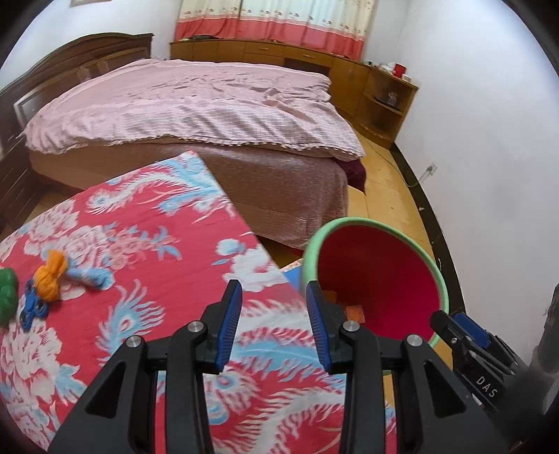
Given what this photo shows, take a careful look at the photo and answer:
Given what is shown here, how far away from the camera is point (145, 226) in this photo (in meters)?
0.234

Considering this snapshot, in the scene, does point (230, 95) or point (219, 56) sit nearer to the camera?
point (230, 95)

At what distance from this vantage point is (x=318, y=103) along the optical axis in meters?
0.643

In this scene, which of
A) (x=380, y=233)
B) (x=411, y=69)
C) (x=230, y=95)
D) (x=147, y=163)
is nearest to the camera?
(x=380, y=233)

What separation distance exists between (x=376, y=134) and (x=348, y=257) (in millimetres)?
2147

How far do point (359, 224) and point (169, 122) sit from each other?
64.8 centimetres

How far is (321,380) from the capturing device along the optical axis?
0.157 meters

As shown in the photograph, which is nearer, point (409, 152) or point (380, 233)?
point (380, 233)

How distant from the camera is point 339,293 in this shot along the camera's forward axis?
1.571ft

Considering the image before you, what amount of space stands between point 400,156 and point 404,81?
2.687 feet

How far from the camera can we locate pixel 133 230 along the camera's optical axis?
0.227 metres

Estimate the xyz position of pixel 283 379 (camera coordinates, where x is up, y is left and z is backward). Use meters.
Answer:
(-0.129, -0.006, -0.155)

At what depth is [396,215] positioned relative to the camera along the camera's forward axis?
1260mm

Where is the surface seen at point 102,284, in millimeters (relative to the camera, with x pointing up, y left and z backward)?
(-59, 193, -174)

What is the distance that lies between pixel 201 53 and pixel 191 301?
10.582 feet

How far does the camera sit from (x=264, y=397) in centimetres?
14.2

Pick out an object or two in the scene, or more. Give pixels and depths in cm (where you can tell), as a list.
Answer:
- green wad [7, 293]
- blue fidget spinner [33, 306]
- orange crumpled wad [51, 276]
- pink cover [196, 105]: 62.1 cm
- red floral cloth [147, 265]: 20.2 cm

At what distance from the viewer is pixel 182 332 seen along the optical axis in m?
0.072
